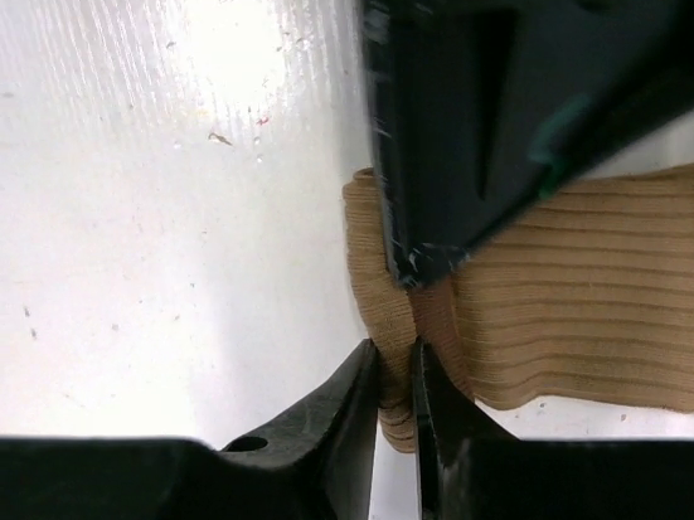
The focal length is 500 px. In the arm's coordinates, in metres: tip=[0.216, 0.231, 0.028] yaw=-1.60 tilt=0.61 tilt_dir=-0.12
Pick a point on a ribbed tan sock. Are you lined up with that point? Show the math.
Ribbed tan sock: pixel (605, 306)
Where the gripper would land, going straight down: (395, 352)
Error right in the image ≈ 0.069 m
Error up in the image ≈ 0.010 m
Image right, in the arm's axes = (cos(yaw), sin(yaw)) = (cos(-1.60), sin(-1.60)) = (-0.029, -1.000)
Image up, in the arm's axes = (-sin(yaw), cos(yaw)) = (1.000, -0.029)
Move = error right · image right + error up · image up = 0.069 · (-0.029, -1.000) + 0.010 · (1.000, -0.029) = (0.008, -0.069) m
New position = tip + move = (0.216, 0.231) + (0.008, -0.069) = (0.224, 0.162) m
Distance to move = √(0.008² + (-0.069)²) = 0.069 m
Lined up (within 0.02 m)? 0.069 ≥ 0.02, so no
